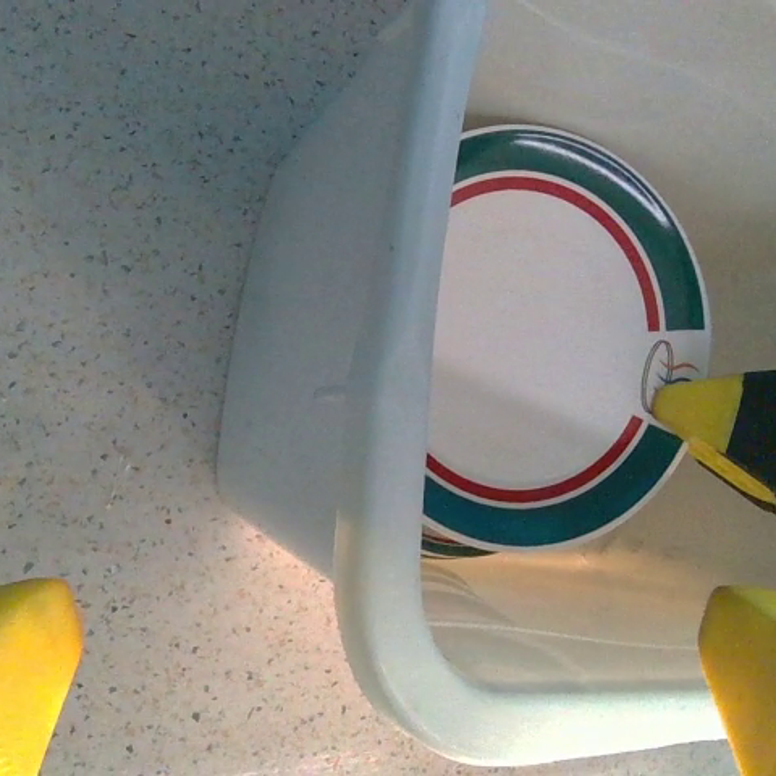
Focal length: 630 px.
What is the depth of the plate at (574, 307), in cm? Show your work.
Real span ≈ 17.9 cm
Edges: (557, 545), (587, 141)
Span in pixels = √((587 - 557)² + (545 - 141)²) = 405 px
Depth = focal length × real span / span in pixels = 630 × 17.9 / 405 = 27.8 cm
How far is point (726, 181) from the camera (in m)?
0.299
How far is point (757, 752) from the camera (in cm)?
8.0
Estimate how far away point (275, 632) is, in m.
0.289
